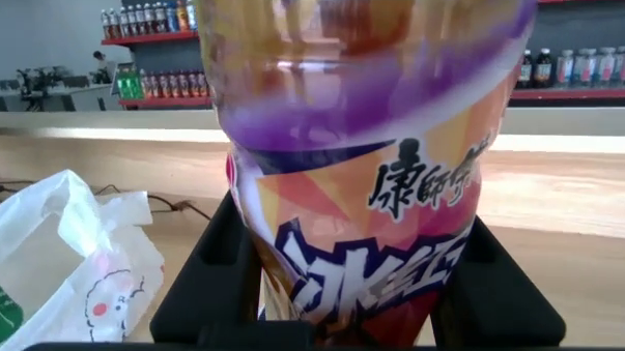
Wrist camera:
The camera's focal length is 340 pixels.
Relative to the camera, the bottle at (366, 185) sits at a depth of 2.5 in.
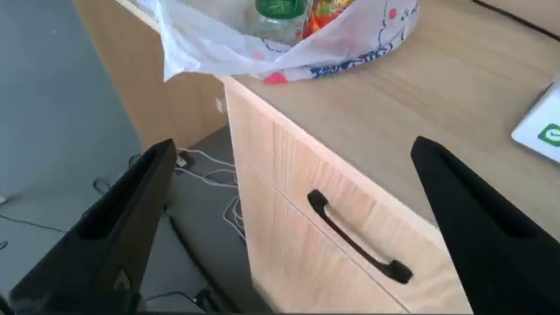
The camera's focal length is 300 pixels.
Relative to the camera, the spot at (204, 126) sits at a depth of 60.8 in.
